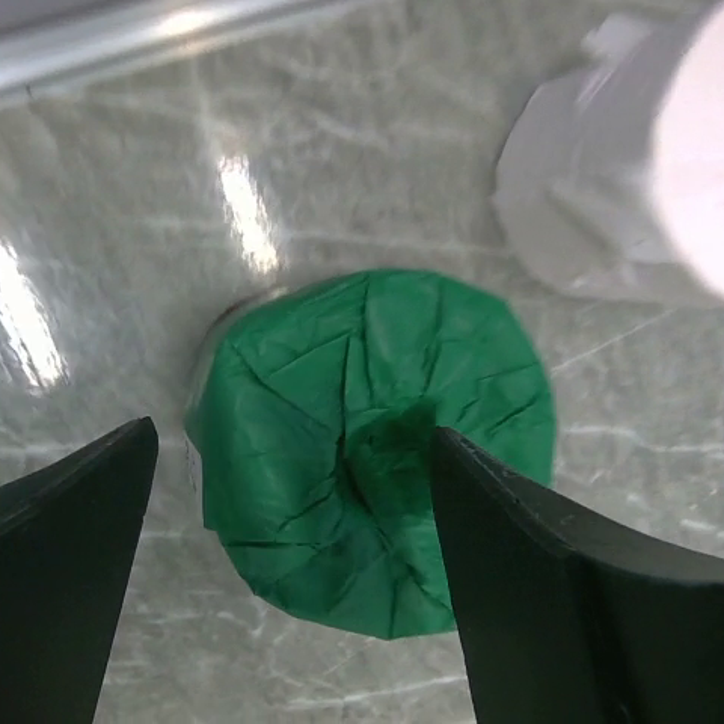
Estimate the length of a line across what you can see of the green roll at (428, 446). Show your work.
Real size ≈ 9.8 cm
Endpoints: (203, 492), (553, 422)
Size in pixels = √((553 - 203)² + (492 - 422)²) = 357 px
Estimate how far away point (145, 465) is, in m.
0.144
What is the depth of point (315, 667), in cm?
30.1
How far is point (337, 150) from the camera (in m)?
0.263
